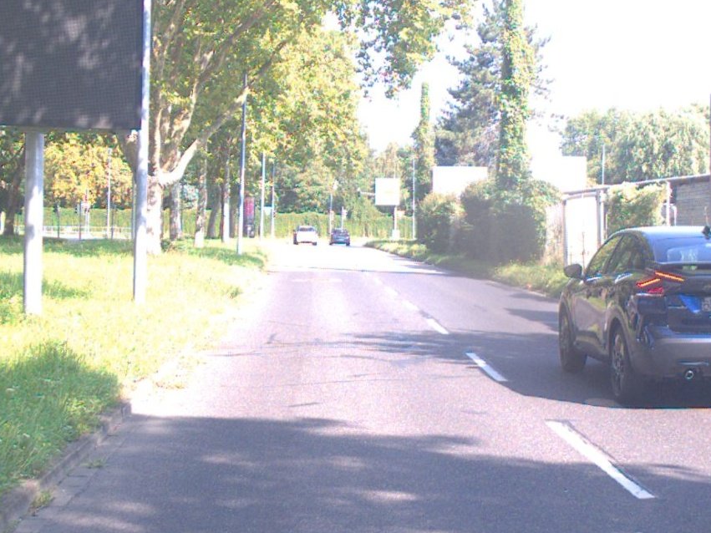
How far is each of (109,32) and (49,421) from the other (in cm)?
842

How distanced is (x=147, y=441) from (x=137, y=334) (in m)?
4.66

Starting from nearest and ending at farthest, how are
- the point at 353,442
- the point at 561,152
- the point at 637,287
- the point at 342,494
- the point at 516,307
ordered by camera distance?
the point at 342,494, the point at 353,442, the point at 637,287, the point at 516,307, the point at 561,152

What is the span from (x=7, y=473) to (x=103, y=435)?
263 centimetres

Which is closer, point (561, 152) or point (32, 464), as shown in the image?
point (32, 464)

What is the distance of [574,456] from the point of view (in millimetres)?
8796

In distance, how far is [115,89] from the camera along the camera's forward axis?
52.9 ft

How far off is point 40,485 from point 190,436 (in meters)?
2.22

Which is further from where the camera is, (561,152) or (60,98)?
(561,152)

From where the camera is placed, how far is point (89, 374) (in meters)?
10.6

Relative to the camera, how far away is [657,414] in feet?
35.4

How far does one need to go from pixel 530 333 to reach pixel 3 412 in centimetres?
1200

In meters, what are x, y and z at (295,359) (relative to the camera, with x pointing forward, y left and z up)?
(15.26, 0.68, -1.00)

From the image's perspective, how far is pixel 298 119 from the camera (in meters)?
62.6

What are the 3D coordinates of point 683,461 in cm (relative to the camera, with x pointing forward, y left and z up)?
(863, -209, -118)

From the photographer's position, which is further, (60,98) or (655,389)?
(60,98)

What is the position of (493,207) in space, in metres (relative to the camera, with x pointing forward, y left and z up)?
(47.25, -4.84, 1.97)

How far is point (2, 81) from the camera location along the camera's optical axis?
1576 cm

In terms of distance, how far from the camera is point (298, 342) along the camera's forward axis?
57.6 feet

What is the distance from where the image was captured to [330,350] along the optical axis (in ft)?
53.6

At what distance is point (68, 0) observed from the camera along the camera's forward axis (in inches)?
627

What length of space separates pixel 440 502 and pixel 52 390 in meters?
3.30

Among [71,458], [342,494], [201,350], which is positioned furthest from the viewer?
[201,350]
